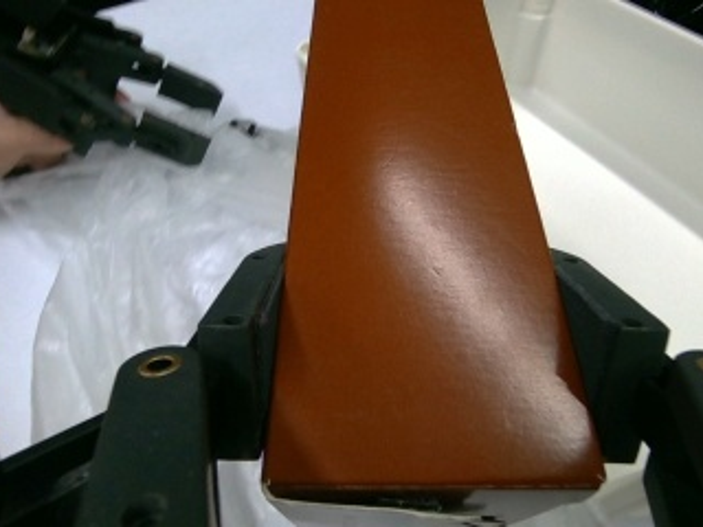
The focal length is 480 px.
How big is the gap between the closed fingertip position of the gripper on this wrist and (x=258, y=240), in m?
0.19

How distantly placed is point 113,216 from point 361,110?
8.57 inches

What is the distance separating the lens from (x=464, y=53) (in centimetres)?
14.7

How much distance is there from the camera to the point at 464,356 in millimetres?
83

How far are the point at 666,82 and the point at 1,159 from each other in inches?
15.61

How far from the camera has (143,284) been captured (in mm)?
269

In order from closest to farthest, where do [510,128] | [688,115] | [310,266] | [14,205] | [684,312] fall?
[310,266] < [510,128] < [684,312] < [688,115] < [14,205]

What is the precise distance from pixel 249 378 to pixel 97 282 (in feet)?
0.76

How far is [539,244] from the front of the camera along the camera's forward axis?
0.10m

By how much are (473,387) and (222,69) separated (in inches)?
15.42

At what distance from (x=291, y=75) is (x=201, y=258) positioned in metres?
0.19

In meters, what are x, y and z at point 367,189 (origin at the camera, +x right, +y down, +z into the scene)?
(0.004, -0.016, 0.106)

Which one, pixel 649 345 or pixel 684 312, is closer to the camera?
pixel 649 345

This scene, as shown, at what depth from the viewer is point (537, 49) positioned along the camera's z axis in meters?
0.33

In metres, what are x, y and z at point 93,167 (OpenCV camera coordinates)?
(-0.165, -0.061, 0.309)

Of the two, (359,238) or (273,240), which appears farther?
(273,240)

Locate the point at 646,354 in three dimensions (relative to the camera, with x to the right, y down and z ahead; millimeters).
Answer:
(46, 14, 72)

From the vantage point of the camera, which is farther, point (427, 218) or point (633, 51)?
point (633, 51)

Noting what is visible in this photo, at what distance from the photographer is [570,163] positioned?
30.8 centimetres

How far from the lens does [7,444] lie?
23.6cm

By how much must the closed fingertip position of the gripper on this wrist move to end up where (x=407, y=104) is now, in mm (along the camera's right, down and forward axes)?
(3, -52, 18)

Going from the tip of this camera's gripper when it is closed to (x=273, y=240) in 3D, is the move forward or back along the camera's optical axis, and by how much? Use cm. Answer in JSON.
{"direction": "forward", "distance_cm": 17.2}

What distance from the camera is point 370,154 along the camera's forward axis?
0.12 meters

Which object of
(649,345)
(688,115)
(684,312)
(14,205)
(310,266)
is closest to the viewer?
(649,345)

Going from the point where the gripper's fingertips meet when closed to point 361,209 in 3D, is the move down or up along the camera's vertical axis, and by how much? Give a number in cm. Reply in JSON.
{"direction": "up", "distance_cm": 2.0}

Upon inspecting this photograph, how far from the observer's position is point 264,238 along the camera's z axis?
0.28 metres

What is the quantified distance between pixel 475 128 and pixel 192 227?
8.33 inches
